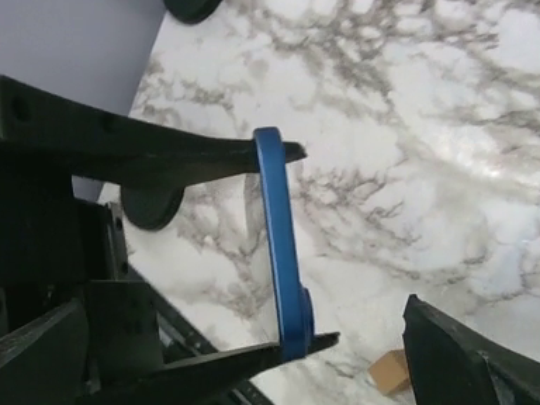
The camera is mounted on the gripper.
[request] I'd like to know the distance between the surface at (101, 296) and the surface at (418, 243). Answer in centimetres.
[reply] 29
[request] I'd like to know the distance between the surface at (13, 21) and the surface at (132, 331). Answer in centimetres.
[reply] 54
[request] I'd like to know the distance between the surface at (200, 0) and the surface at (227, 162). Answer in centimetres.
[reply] 47
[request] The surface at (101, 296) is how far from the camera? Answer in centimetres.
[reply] 21
